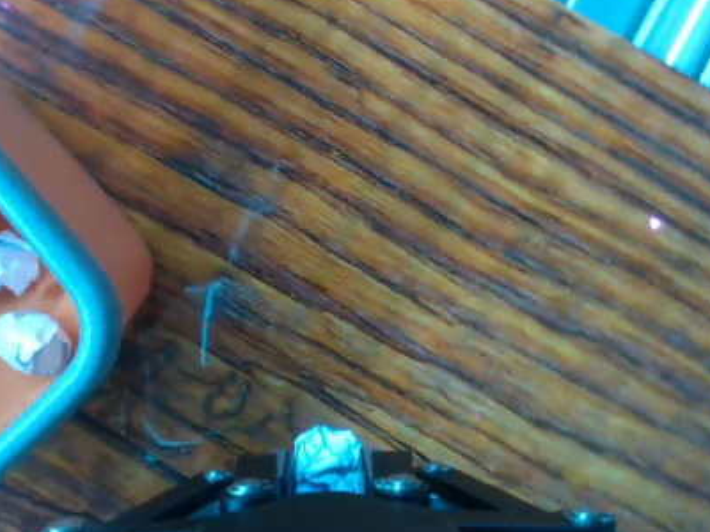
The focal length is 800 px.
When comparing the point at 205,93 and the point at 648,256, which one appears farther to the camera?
the point at 648,256

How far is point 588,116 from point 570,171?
2.8cm

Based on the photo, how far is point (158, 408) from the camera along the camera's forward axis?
15.48 inches

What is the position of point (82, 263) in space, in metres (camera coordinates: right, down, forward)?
(-0.083, -0.001, 0.243)

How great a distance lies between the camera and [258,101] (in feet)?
1.249

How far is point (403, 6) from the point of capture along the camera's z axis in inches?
15.02

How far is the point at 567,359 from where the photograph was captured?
16.06 inches

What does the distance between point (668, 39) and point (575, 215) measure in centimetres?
9.7

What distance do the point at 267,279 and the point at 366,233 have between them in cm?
5.4

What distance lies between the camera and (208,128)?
380mm

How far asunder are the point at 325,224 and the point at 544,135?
0.116 m

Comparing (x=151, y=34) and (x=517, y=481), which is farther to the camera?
(x=517, y=481)

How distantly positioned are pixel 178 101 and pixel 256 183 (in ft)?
0.175

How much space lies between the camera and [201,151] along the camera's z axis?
381 millimetres

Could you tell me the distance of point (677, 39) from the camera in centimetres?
39.6

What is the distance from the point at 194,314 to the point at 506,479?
0.178 metres

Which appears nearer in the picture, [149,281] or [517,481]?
[149,281]

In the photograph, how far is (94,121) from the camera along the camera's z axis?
37.5cm

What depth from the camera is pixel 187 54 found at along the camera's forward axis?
0.375m

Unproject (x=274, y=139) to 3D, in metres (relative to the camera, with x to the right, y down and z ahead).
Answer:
(-0.039, -0.061, 0.383)

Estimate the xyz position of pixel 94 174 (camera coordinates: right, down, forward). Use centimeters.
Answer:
(-12.4, -4.3, 37.8)
